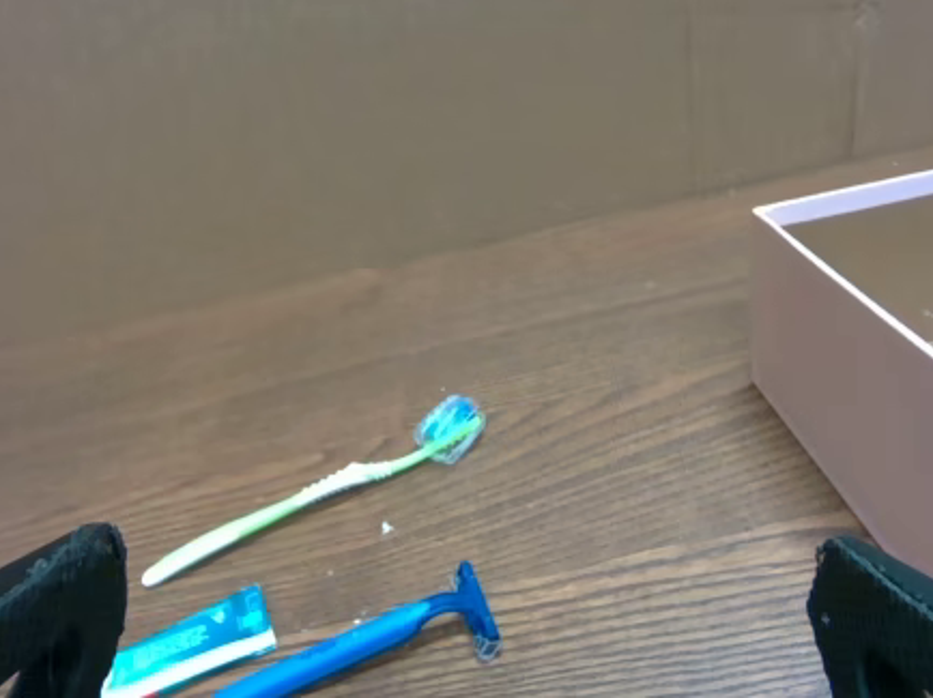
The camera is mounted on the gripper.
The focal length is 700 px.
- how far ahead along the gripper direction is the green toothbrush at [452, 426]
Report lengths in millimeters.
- 249 millimeters
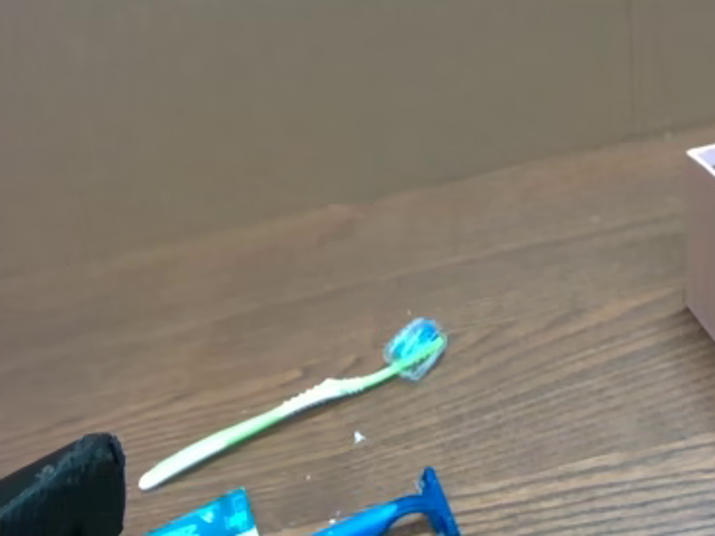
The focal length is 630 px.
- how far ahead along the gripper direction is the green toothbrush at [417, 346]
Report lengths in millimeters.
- 249 millimeters
